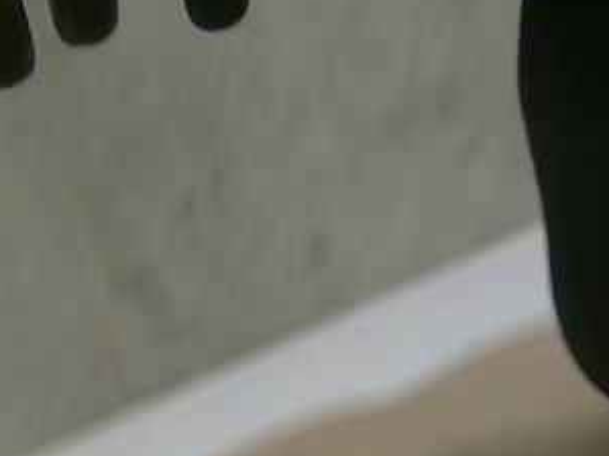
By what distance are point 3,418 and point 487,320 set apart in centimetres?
41.2

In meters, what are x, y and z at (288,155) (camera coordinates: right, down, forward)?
(-0.017, -0.066, 0.752)

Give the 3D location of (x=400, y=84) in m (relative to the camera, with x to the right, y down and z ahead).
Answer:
(0.092, -0.139, 0.810)

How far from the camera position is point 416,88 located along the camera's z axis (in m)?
0.820

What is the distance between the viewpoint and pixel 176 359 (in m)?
0.701

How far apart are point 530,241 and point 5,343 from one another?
0.534 metres

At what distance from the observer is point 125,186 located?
67.6cm

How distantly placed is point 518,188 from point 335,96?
0.246 metres

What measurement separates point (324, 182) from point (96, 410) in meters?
0.299

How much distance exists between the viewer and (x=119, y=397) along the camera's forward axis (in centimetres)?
67.6

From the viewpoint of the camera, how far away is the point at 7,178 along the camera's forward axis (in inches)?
24.71

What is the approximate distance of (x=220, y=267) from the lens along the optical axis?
721mm

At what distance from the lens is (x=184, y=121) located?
2.300ft

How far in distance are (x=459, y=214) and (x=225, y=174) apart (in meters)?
0.268

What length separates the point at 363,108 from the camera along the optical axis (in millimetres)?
790

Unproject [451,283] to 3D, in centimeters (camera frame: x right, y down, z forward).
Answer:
(14.0, 5.6, 79.1)

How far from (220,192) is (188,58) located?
12.0 centimetres

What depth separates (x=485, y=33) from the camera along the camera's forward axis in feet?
2.815
